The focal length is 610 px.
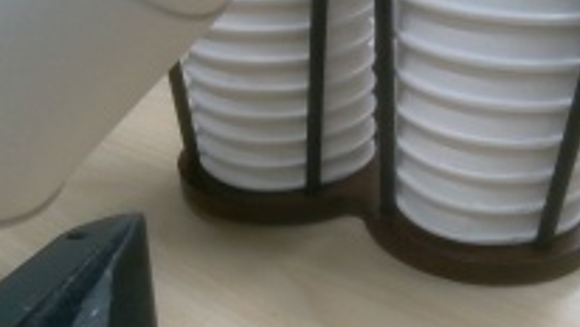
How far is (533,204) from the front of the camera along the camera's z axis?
21.5cm

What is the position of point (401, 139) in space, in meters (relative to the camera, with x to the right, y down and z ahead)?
(0.043, -0.009, 0.233)

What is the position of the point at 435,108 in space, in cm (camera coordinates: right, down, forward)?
(5.1, -1.9, 21.3)

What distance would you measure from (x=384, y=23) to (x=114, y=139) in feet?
0.657

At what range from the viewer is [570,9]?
0.598ft

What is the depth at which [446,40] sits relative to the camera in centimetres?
19.9

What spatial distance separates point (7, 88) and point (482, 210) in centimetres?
15.4

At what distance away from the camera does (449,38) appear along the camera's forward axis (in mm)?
198

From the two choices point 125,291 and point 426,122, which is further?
point 426,122

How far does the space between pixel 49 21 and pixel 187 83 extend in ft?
0.496

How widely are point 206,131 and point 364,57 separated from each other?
77 mm

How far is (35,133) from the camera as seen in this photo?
155 mm

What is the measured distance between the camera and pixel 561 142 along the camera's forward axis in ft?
0.661

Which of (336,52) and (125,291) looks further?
(336,52)

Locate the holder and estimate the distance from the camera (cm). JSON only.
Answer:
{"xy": [496, 252], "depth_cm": 22.2}

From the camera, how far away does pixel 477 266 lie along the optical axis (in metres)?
0.220

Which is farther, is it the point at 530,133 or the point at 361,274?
the point at 361,274

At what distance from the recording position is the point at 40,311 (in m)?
0.067
